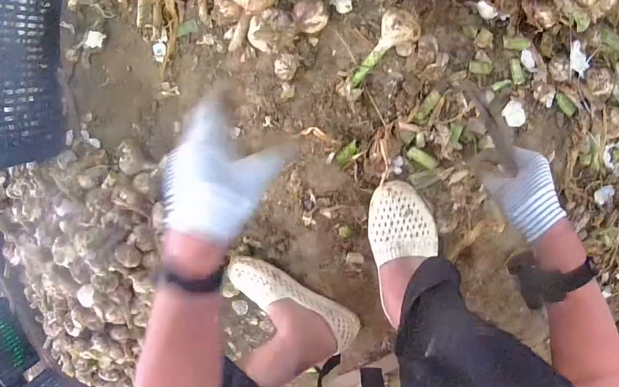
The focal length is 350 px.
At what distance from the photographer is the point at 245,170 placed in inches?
11.59

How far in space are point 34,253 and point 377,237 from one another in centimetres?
70.5

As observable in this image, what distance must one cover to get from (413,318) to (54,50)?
0.856 meters

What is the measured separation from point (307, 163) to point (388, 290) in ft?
0.709

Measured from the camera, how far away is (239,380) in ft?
1.446

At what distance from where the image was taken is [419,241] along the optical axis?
0.459 meters

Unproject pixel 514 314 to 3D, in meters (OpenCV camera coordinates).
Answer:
(0.333, 0.217, 0.494)

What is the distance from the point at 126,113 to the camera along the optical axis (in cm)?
60.2

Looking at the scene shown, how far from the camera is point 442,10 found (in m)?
0.396

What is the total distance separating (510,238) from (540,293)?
149 mm

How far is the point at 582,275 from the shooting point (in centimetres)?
27.7

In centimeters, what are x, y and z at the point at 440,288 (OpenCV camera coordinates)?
(12.1, 9.3, 30.9)

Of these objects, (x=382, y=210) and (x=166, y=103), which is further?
(x=166, y=103)

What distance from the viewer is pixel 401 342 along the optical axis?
1.072 feet

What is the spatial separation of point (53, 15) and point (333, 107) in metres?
0.687

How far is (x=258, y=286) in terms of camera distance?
547 millimetres

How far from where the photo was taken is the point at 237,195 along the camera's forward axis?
0.943 feet

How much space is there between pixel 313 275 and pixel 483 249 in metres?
0.271

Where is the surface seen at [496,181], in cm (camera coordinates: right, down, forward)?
(19.4, -0.7, 33.1)
